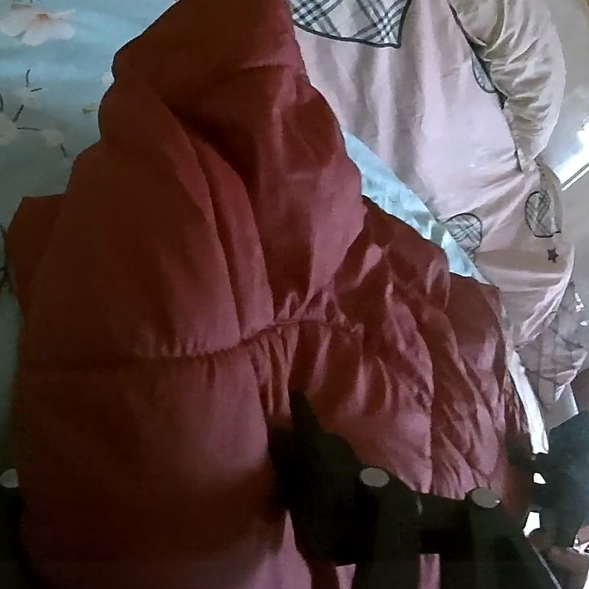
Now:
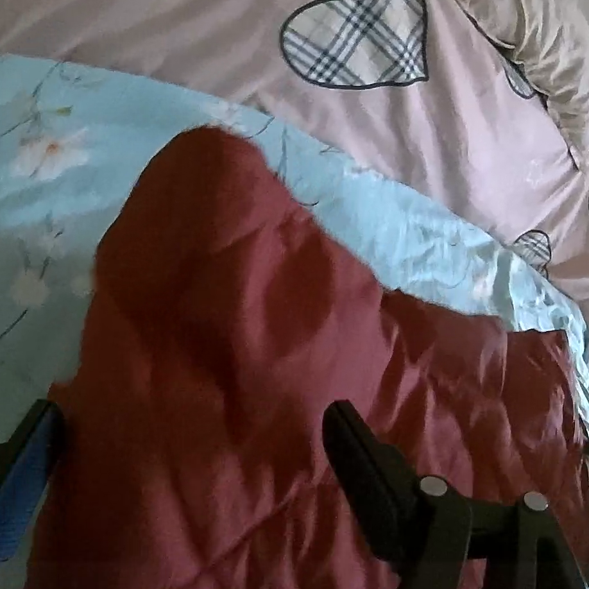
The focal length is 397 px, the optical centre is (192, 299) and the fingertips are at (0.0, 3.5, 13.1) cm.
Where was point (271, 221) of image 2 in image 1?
[292, 68]
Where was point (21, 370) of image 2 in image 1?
out of view
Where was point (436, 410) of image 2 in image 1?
[394, 295]
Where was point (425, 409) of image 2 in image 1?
[386, 286]
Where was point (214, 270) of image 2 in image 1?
[245, 81]
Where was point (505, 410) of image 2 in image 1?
[449, 323]
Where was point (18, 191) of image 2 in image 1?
out of view
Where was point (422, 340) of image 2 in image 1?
[383, 233]
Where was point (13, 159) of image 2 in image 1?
[0, 19]
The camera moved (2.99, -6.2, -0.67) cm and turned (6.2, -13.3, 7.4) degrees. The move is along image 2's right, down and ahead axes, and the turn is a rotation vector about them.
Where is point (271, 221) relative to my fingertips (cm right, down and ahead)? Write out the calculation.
Match in image 1: (292, 68)
Lens distortion: too large to triangulate
Estimated depth ≈ 14.5 cm
Right of the camera = (x − centre x) × depth ÷ focal length = (271 − 192) × 14.5 ÷ 397 = 2.9 cm
Down from the camera = (y − centre y) × depth ÷ focal length = (221 − 299) × 14.5 ÷ 397 = -2.8 cm
Offset = (right, down, depth) − fingertips = (2.9, -2.8, 14.5) − (0.0, 3.5, 13.1) = (2.9, -6.3, 1.4) cm
Between the fingers? no
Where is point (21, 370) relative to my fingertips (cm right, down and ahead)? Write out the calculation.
Match in image 1: out of view, so can't triangulate
Estimated depth ≈ 21.8 cm
Right of the camera ≈ -10.2 cm
Down from the camera ≈ 4.2 cm
Offset = (right, down, depth) − fingertips = (-10.2, 4.2, 21.8) − (0.0, 3.5, 13.1) = (-10.2, 0.7, 8.7) cm
Between the fingers? no
